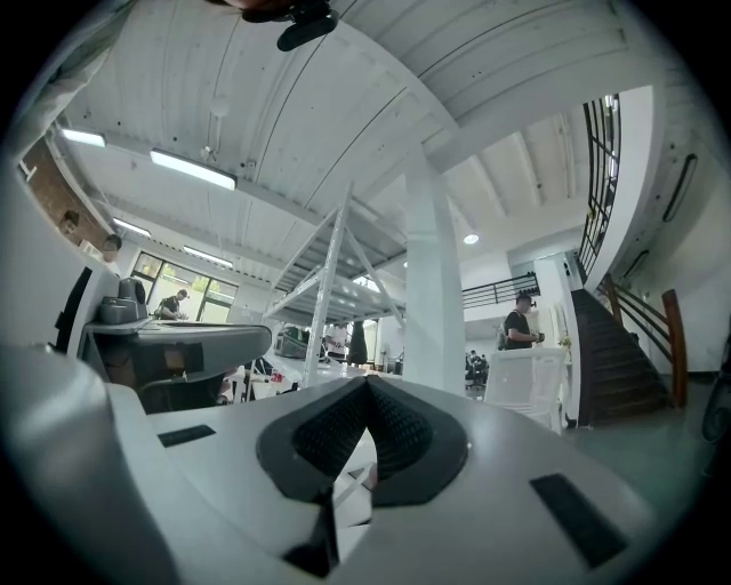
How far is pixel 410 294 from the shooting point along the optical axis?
0.875 meters

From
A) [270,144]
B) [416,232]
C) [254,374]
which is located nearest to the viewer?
[416,232]

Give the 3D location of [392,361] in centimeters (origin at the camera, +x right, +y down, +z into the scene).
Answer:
(86.9, 252.0, 583.8)

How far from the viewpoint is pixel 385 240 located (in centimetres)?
109.5

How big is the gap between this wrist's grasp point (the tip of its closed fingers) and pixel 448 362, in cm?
69.1

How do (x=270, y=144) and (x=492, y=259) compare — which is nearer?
(x=270, y=144)

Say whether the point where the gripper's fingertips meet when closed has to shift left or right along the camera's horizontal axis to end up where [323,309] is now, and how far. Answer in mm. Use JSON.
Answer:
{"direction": "left", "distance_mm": 152}

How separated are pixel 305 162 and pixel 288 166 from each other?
206mm

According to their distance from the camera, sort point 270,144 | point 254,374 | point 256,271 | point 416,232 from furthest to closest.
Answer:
1. point 256,271
2. point 254,374
3. point 270,144
4. point 416,232

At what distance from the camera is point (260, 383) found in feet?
4.969

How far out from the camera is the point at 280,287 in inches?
80.07

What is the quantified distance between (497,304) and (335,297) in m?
5.598

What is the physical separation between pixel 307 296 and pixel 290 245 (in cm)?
237.9

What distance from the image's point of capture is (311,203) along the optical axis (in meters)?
2.012

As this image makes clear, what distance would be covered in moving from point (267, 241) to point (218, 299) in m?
2.480

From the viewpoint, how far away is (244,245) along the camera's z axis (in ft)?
9.843

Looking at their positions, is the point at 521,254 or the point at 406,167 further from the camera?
the point at 521,254

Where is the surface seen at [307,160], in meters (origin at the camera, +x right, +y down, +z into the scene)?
(-0.613, -1.331, 1.461)

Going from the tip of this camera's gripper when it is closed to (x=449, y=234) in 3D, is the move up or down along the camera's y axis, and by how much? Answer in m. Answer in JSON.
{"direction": "up", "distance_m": 0.396}

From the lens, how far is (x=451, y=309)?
2.496 ft

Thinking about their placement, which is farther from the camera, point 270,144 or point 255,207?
point 255,207

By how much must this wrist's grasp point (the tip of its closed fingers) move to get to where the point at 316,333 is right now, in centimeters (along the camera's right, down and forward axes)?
(-16.9, 9.3, 46.8)

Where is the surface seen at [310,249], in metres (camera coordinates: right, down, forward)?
(-0.442, -0.316, 1.263)

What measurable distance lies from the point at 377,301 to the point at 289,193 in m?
1.837

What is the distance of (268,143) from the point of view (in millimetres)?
1247

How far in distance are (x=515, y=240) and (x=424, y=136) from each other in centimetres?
504.4

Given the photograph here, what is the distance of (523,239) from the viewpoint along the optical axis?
13.249 feet
